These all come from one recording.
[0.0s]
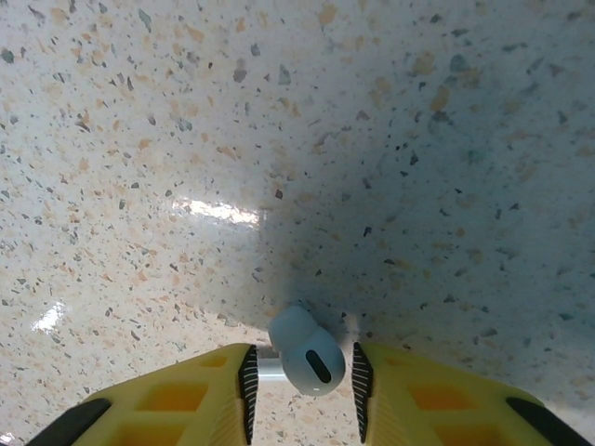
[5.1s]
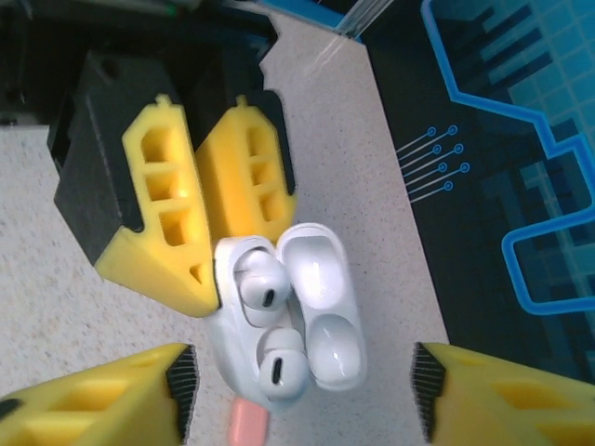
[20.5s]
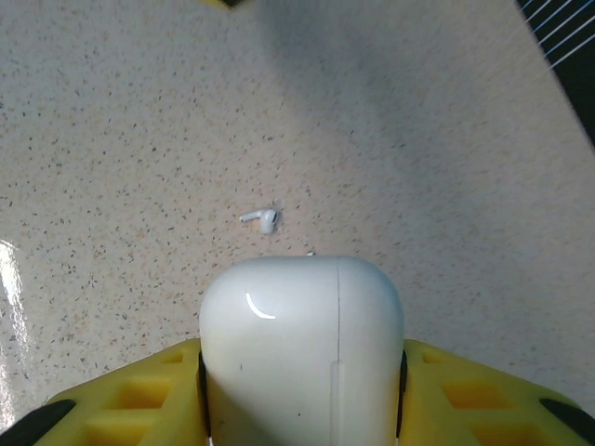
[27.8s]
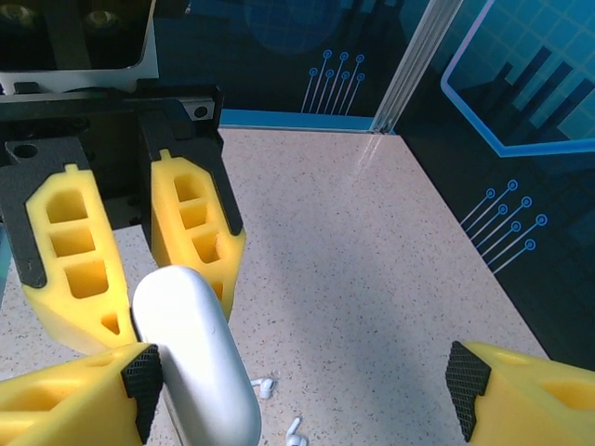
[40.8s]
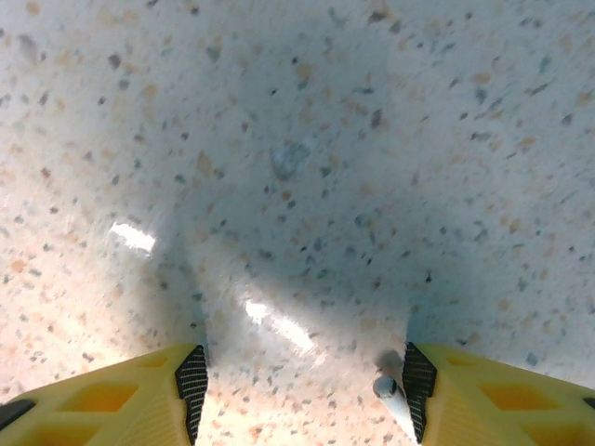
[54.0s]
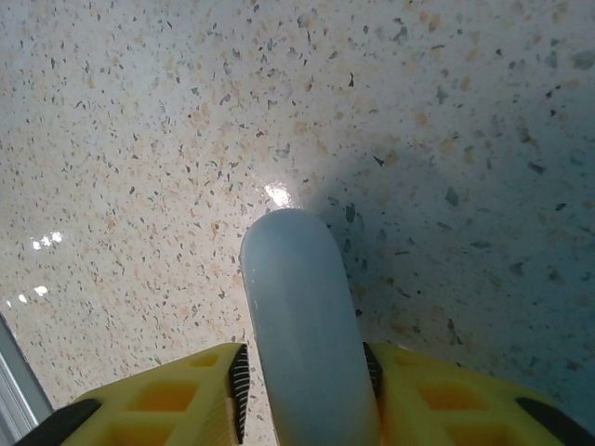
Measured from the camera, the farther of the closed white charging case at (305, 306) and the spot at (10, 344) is the spot at (10, 344).
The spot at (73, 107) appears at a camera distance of sixteen centimetres.
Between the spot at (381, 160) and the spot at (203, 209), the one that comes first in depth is the spot at (381, 160).
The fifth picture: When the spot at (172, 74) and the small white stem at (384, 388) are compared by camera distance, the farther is the small white stem at (384, 388).
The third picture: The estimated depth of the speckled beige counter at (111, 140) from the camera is thirty-one centimetres.
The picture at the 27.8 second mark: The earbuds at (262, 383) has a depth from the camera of forty-one centimetres.
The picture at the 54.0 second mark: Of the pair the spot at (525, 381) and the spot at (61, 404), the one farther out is the spot at (61, 404).
